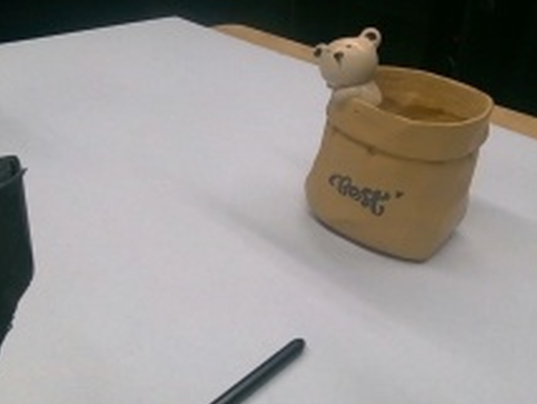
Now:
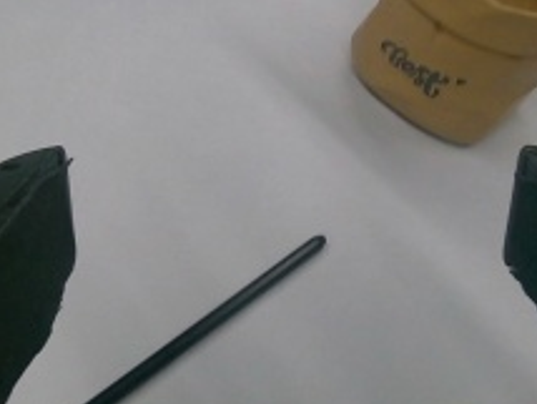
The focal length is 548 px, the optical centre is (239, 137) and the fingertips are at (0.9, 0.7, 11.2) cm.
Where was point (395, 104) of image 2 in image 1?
[350, 233]
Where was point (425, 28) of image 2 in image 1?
[360, 154]
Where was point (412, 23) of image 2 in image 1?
[350, 153]
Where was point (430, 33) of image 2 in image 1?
[365, 157]
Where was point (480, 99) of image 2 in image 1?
[419, 208]
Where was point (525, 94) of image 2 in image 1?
[458, 207]
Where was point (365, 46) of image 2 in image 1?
[316, 187]
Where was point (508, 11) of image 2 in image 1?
[419, 124]
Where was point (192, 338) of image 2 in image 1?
out of view
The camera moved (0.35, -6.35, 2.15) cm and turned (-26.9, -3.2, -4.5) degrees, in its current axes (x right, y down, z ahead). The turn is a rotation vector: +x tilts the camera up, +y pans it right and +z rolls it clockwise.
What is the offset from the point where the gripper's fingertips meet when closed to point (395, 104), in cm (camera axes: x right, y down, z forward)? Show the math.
Match in image 1: (350, 233)
Lens distortion: small
Corrected for the turn = (350, 233) rotated by (26.9, 3.2, 4.5) degrees = (388, -20)
Shift in y = -20 − 104 = -124 px
Pixels from centre = -20 − 137 = -157 px
Depth = (focal length × move down − pixels from centre × move ahead) ÷ shift = (548 × (-6.35) − (-157) × 2.15) ÷ (-124) = (-3479.8 − (-337.55)) ÷ (-124) = -3142.25 ÷ (-124) = 25.3 cm
Right of the camera = (x − centre x) × depth ÷ focal length = (395 − 239) × 25.3 ÷ 548 = 7.2 cm
Down from the camera = (y − centre y) × depth ÷ focal length = (104 − 137) × 25.3 ÷ 548 = -1.5 cm
Offset = (right, down, depth) − fingertips = (7.2, -1.5, 25.3) − (0.9, 0.7, 11.2) = (6.3, -2.2, 14.1) cm
Between the fingers? no
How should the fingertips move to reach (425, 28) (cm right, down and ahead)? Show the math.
Match in image 1: (360, 154)
Lens distortion: small
Corrected for the turn = (360, 154) rotated by (26.9, 3.2, 4.5) degrees = (416, -109)
Shift in y = -109 − 28 = -137 px
Pixels from centre = -109 − 137 = -246 px
Depth = (focal length × move down − pixels from centre × move ahead) ÷ shift = (548 × (-6.35) − (-246) × 2.15) ÷ (-137) = (-3479.8 − (-528.9)) ÷ (-137) = -2950.9 ÷ (-137) = 21.5 cm
Right of the camera = (x − centre x) × depth ÷ focal length = (425 − 239) × 21.5 ÷ 548 = 7.3 cm
Down from the camera = (y − centre y) × depth ÷ focal length = (28 − 137) × 21.5 ÷ 548 = -4.3 cm
Offset = (right, down, depth) − fingertips = (7.3, -4.3, 21.5) − (0.9, 0.7, 11.2) = (6.4, -5.0, 10.3) cm
Between the fingers? no
